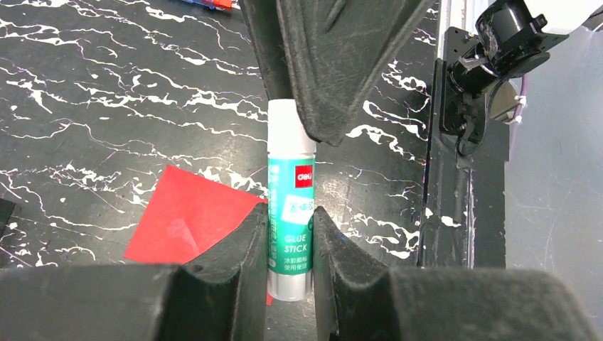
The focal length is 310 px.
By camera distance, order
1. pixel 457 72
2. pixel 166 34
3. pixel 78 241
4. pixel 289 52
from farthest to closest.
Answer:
pixel 457 72
pixel 166 34
pixel 78 241
pixel 289 52

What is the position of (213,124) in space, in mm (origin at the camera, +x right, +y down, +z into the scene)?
(-103, -61, 385)

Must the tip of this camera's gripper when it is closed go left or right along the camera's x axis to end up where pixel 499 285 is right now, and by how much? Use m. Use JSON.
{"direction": "right", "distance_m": 0.024}

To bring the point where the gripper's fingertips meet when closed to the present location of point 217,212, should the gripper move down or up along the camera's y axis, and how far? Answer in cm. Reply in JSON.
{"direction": "down", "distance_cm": 2.7}

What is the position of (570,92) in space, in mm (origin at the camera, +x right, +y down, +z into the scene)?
(475, -140, 525)

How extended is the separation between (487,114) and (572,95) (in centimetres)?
19.8

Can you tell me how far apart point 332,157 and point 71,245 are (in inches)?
12.17

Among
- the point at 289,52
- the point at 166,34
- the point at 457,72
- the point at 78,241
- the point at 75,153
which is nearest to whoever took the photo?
the point at 289,52

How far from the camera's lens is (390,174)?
412mm

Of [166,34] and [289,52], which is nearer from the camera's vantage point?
[289,52]

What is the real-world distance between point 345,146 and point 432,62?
0.222m

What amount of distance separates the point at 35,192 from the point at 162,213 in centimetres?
13.3

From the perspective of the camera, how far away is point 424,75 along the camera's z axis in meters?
0.475

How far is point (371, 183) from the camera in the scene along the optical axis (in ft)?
1.319

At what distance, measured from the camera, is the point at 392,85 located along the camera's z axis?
17.98 inches

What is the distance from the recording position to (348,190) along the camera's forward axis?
0.393 meters

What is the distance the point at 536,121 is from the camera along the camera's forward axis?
0.491m

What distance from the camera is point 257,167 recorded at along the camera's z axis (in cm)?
37.9

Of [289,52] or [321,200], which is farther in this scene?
[321,200]

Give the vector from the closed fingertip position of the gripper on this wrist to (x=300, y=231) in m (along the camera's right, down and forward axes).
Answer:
(0.004, 0.005, -0.026)

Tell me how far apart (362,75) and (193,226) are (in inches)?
11.47

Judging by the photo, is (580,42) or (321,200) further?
(580,42)

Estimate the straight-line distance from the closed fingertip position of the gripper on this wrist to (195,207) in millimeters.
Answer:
228

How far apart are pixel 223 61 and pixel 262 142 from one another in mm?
128

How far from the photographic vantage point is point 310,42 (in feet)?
0.303

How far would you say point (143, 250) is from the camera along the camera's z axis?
325 millimetres

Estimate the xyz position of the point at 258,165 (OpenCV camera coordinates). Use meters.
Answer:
(-0.046, -0.010, 0.380)
